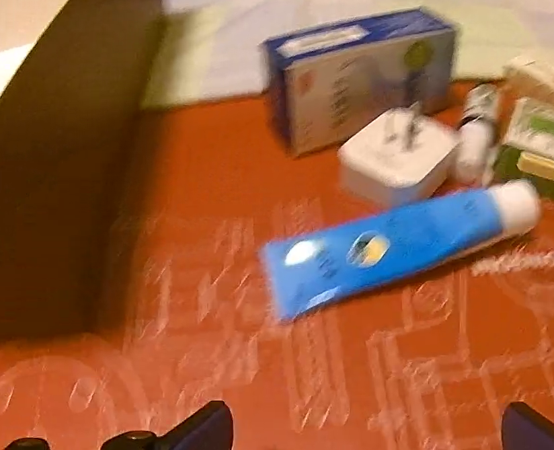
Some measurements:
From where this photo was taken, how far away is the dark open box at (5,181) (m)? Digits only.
0.165

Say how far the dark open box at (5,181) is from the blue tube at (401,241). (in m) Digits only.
0.180

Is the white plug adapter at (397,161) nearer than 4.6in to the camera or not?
No.

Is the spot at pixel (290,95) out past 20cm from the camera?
Yes.

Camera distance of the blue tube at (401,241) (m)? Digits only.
0.241

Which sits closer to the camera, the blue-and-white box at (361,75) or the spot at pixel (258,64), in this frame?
blue-and-white box at (361,75)

